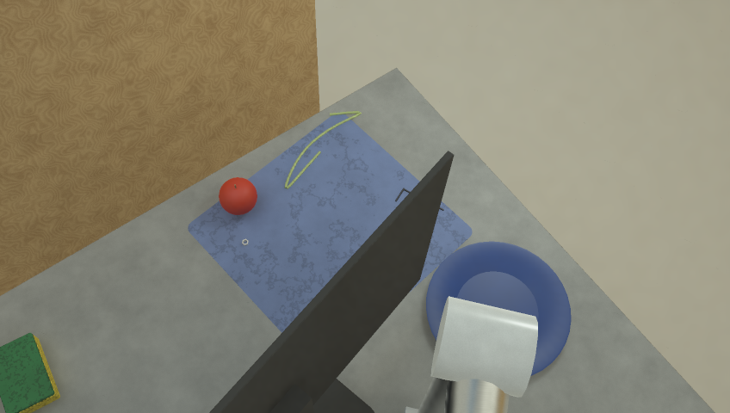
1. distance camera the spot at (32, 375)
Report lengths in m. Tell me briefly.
I'd say 1.0 m.
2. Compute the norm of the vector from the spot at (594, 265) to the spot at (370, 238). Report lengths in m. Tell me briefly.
I get 1.6 m.
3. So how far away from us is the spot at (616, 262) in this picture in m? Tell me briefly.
2.1 m, roughly.
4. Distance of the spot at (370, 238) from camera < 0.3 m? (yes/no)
No.
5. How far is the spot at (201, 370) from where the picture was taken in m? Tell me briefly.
1.1 m from the camera.
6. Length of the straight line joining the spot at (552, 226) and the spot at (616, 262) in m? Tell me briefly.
The distance is about 0.2 m.
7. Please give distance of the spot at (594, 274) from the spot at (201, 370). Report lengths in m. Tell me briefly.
Best guess: 1.4 m.
